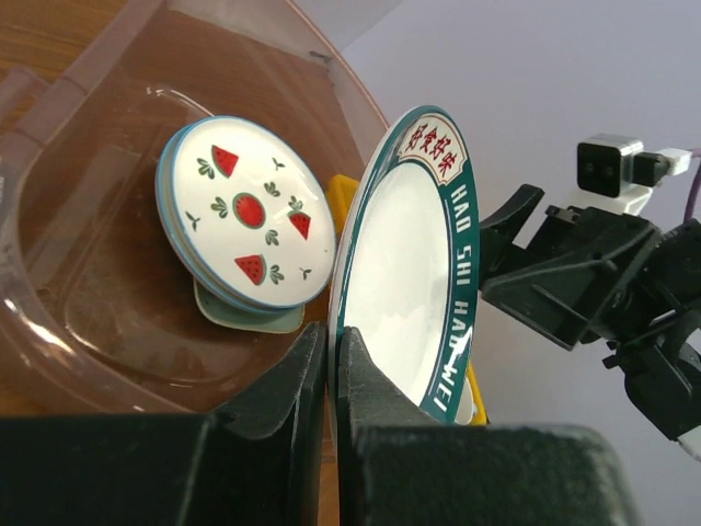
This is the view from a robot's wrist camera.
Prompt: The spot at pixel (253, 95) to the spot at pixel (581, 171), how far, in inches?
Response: 17.0

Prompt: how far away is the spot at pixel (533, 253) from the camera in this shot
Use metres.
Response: 0.344

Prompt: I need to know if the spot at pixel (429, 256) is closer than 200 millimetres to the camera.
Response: No.

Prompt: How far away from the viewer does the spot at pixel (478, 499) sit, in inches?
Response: 1.2

